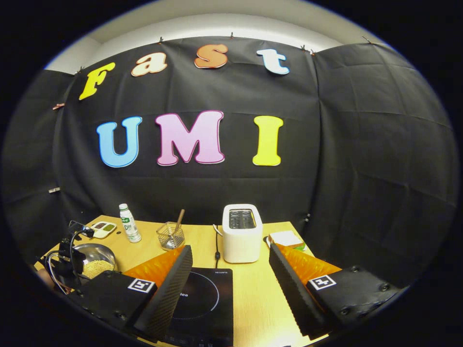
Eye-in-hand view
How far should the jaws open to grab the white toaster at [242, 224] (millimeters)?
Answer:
about 115 mm
